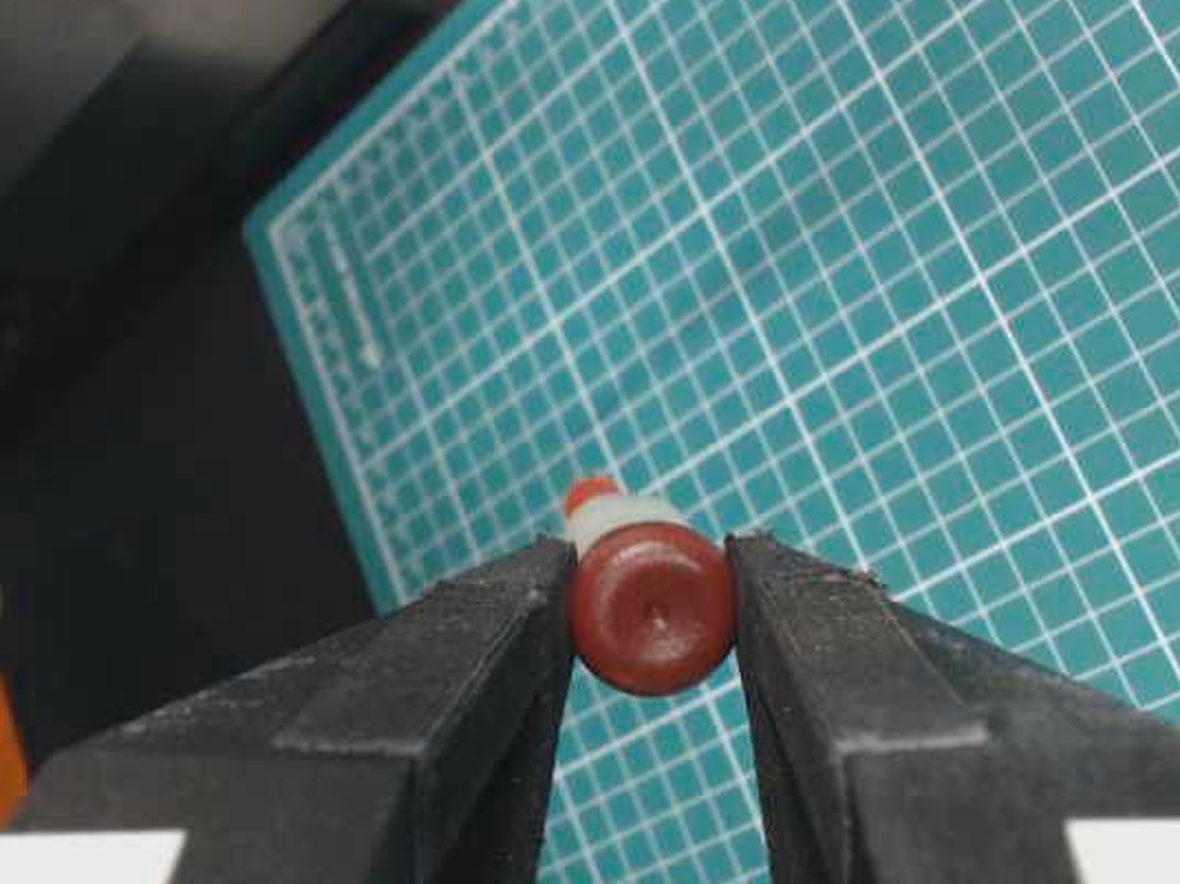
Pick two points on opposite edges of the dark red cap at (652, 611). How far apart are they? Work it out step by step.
True size ~ 1.8 cm
Opposite edges: (652, 523), (652, 695)
Size in the image = 695 - 523 = 172 px
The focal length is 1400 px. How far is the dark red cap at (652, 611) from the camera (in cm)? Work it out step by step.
Distance from the camera = focal length * true size / size in the image = 1400 * 1.8 / 172 = 14.7 cm
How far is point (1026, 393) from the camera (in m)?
0.27
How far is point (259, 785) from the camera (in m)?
0.08
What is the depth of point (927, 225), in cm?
28.7
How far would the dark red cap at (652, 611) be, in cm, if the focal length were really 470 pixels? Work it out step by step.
Distance from the camera = focal length * true size / size in the image = 470 * 1.8 / 172 = 4.9 cm
